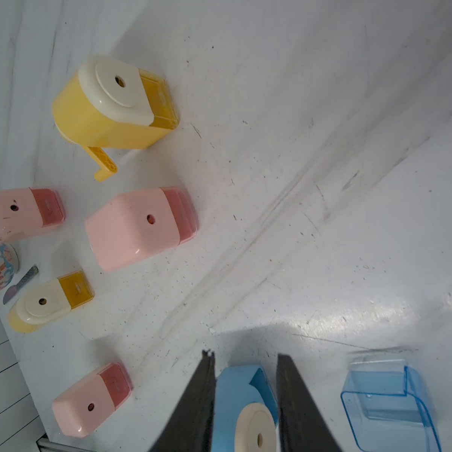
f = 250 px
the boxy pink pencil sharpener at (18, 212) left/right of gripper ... left
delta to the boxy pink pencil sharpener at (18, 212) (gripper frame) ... 12.0 inches to the left, 1.9 inches down, 9.6 inches forward
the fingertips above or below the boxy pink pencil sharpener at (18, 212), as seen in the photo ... below
